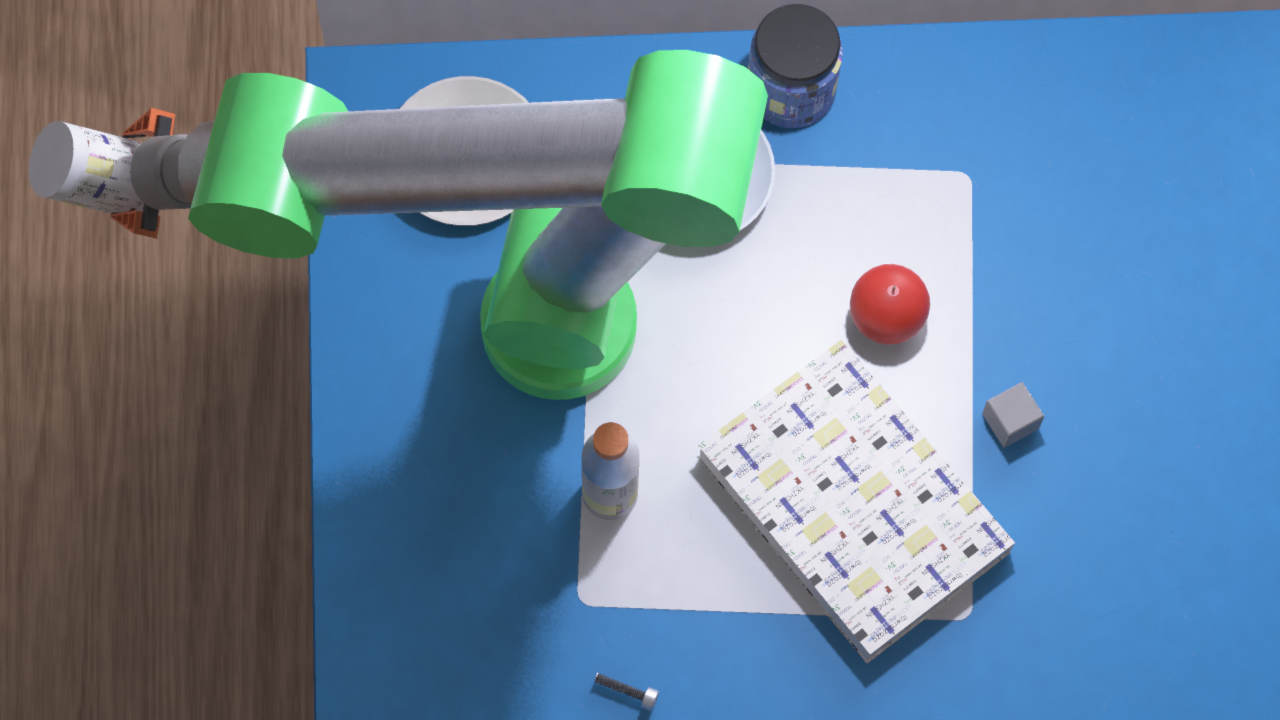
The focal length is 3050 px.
Question: Next: the surface at (297,586) or the book at (854,500), which is closer to the camera? Reply in plain English.
Answer: Going with the book at (854,500).

Question: How far is the bolt at (630,691) away from the surface at (798,388)? Reply in plain English.
Answer: It's about 0.31 metres.

Question: Which is farther away in this picture, the surface at (122,85) or the bottle at (610,472)? Reply in plain English.
Answer: Probably the surface at (122,85).

Question: What's the depth of the bolt at (630,691) in this frame? Reply in plain English.
Answer: Roughly 2.66 metres.

Question: Find the distance between the surface at (798,388) and the camera. Reply in plain English.
Answer: Looks like 2.73 metres.

Question: what is distance between the bottle at (610,472) and the surface at (122,85)
Reply in plain English.
Answer: ~1.32 metres

Question: What depth would a depth sensor at the camera report for the surface at (957,485)? Reply in plain English.
Answer: Looks like 2.70 metres.

